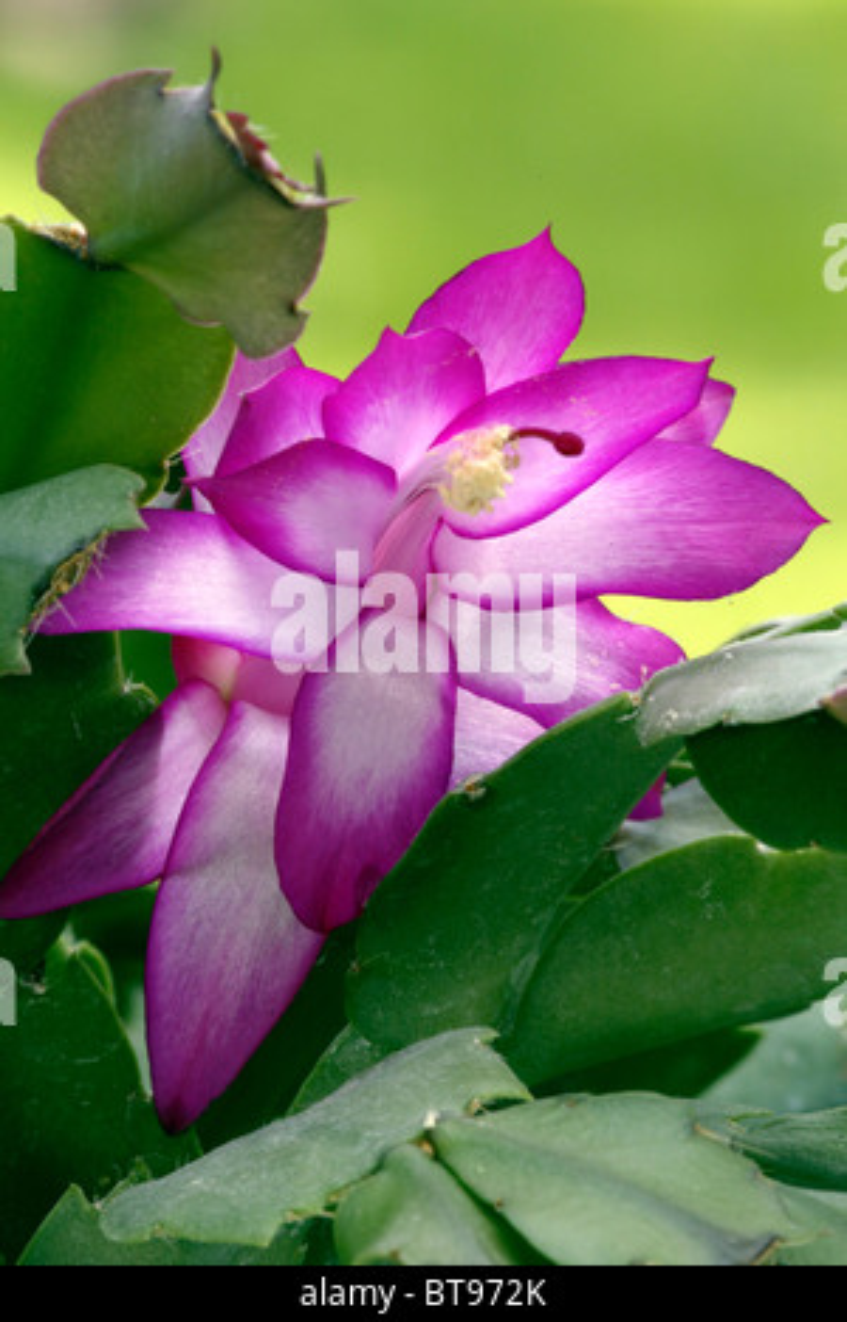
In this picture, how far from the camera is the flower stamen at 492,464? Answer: 207 millimetres
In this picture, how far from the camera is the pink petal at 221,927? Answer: 210 millimetres
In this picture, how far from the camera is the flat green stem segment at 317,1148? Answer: 185 millimetres
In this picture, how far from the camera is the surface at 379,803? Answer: 207 millimetres
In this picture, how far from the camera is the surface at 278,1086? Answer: 226 millimetres
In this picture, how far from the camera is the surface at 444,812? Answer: 205 millimetres
